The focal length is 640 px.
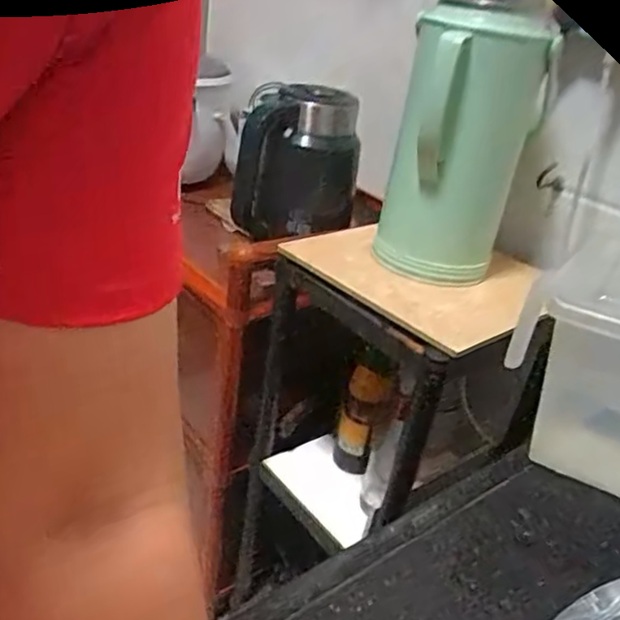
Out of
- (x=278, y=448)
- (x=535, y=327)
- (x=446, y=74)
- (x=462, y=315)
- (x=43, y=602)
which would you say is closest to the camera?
(x=43, y=602)

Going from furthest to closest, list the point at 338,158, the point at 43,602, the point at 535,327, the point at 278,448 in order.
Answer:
the point at 278,448, the point at 338,158, the point at 535,327, the point at 43,602

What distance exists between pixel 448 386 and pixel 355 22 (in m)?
0.69

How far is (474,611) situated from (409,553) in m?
0.06

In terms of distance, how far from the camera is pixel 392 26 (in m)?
1.04

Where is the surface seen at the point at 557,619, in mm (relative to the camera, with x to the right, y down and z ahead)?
(143, 178, 369)

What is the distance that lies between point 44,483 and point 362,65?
94.6cm

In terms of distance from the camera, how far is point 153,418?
10.25 inches

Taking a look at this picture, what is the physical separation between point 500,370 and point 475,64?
340 mm

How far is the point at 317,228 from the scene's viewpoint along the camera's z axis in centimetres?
90.9

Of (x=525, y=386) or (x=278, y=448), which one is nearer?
(x=525, y=386)

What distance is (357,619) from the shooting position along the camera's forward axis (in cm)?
38.5

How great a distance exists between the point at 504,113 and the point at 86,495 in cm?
63.2

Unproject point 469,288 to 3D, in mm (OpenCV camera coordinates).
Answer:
(200, -27, 808)

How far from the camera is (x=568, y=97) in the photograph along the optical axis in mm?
888

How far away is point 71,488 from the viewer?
25.2cm

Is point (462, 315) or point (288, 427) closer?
point (462, 315)

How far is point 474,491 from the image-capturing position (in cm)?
47.6

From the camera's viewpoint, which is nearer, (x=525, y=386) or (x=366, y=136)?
(x=525, y=386)

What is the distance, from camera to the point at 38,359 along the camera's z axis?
0.864 feet

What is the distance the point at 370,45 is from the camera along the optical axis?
3.435 ft

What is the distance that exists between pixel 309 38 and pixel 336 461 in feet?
2.31

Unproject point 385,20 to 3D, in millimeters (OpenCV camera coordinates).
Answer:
(123, -470, 1049)
